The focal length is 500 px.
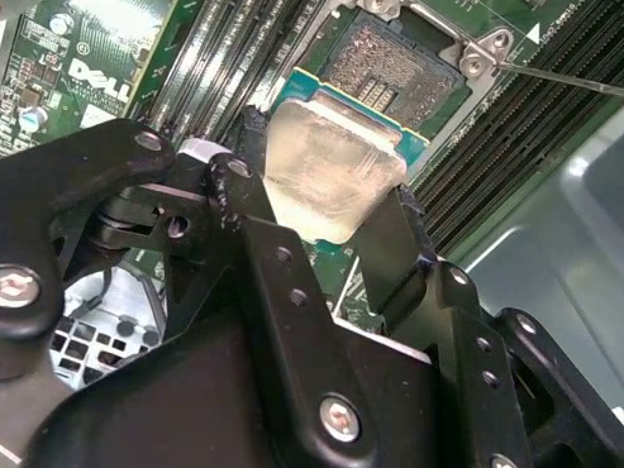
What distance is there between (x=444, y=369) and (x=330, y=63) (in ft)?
0.452

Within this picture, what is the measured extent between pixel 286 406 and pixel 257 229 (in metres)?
0.036

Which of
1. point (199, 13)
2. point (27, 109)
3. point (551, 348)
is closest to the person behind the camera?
point (551, 348)

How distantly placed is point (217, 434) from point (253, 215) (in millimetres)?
47

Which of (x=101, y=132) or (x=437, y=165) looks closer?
(x=101, y=132)

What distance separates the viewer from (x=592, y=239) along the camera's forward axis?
0.201m

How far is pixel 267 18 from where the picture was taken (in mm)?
183

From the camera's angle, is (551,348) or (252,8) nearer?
(551,348)

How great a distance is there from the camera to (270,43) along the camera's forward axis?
0.620 feet

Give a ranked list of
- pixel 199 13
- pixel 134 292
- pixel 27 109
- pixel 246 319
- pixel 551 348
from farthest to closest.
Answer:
pixel 134 292 → pixel 27 109 → pixel 199 13 → pixel 551 348 → pixel 246 319

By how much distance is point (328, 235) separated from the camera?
6.39 inches

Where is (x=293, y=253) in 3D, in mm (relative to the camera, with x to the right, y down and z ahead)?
(-3, 3, 90)

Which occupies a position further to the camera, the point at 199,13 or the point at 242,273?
the point at 199,13

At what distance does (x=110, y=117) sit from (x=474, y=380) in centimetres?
18.3

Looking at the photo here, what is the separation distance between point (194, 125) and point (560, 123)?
0.507 ft

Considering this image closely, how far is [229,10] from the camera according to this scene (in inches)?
7.10

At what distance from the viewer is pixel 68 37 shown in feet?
0.614

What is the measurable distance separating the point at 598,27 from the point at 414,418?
17.6 cm

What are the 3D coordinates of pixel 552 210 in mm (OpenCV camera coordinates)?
(105, -10, 224)

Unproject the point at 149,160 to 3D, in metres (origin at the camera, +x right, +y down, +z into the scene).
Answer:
(-0.032, -0.015, 0.098)

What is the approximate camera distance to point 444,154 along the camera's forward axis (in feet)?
0.730

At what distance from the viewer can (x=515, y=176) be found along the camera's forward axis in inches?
8.98

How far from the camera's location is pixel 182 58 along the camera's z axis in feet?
0.625
